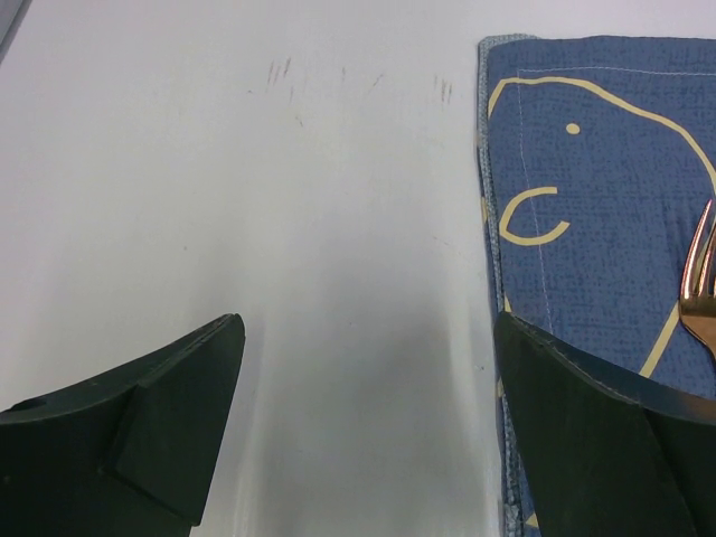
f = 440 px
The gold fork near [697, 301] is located 5.6 inches from the end effector's fingertips.
